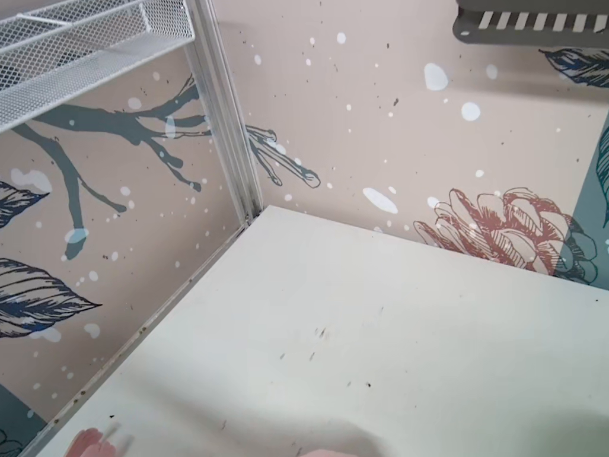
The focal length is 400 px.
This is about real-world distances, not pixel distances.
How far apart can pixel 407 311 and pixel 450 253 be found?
5.20 inches

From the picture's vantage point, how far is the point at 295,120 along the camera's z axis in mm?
669

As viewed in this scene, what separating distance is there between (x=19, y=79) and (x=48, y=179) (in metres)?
0.115

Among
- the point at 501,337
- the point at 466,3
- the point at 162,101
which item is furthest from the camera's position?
the point at 162,101

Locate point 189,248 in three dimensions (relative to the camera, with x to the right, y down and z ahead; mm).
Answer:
(-199, 37, 731)

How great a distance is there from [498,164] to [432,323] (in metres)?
0.221

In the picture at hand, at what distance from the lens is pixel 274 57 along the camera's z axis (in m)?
0.628

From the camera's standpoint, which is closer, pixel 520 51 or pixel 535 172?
pixel 520 51

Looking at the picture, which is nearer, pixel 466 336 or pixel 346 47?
pixel 466 336

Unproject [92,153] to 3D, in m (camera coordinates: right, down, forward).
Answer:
(-0.271, -0.087, 0.561)

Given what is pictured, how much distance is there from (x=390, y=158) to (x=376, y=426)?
1.193ft

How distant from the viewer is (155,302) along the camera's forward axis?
2.256ft

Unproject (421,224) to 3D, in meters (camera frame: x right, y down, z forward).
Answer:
(0.195, -0.004, 0.645)

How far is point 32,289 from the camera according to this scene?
20.70 inches

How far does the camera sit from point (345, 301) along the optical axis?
57.6cm

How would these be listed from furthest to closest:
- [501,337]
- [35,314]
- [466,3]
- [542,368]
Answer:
[35,314], [501,337], [542,368], [466,3]

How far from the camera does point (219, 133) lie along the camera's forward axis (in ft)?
2.392

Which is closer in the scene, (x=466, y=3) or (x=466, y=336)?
(x=466, y=3)

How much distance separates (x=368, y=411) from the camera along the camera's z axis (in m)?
0.445

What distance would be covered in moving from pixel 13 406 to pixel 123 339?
15.5 centimetres

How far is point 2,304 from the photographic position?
1.640 ft

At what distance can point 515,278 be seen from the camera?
0.553 metres

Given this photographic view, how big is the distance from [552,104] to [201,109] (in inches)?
20.34
